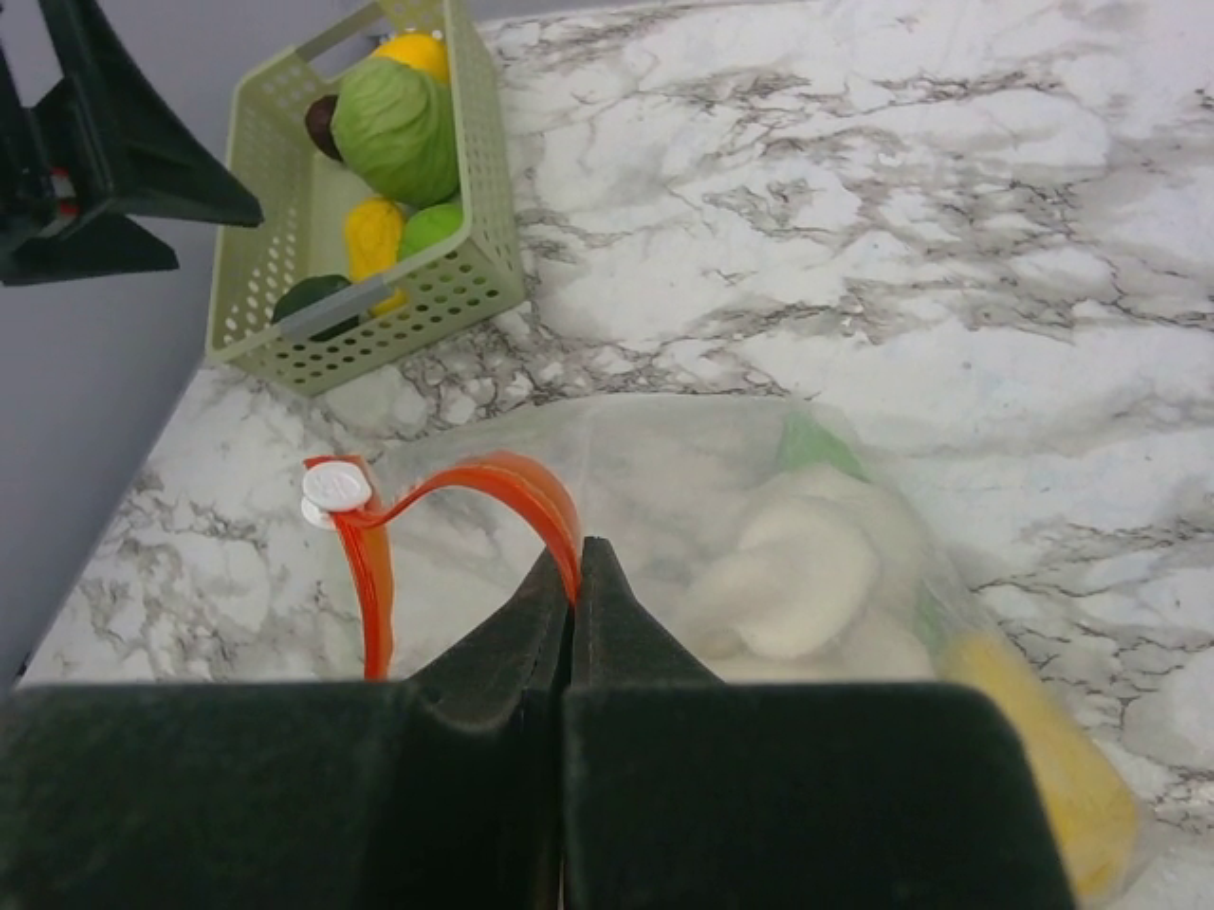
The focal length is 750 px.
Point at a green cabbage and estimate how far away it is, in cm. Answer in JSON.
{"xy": [393, 118], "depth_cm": 49.6}
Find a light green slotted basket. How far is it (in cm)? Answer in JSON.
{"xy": [465, 279], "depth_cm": 46.2}
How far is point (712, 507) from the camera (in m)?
0.39
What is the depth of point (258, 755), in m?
0.03
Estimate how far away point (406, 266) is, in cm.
43.6
